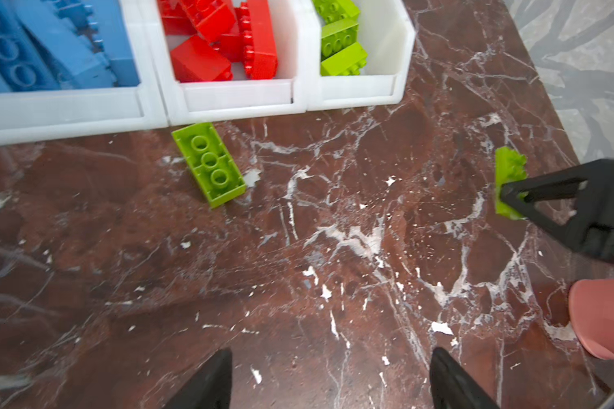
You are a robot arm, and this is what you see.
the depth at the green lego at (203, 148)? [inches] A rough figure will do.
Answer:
9
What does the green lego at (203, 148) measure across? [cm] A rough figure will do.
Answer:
3
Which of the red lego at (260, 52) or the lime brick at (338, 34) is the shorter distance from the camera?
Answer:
red lego
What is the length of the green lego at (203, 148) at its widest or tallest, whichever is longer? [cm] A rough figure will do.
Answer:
7
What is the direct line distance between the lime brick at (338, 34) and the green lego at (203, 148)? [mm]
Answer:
197
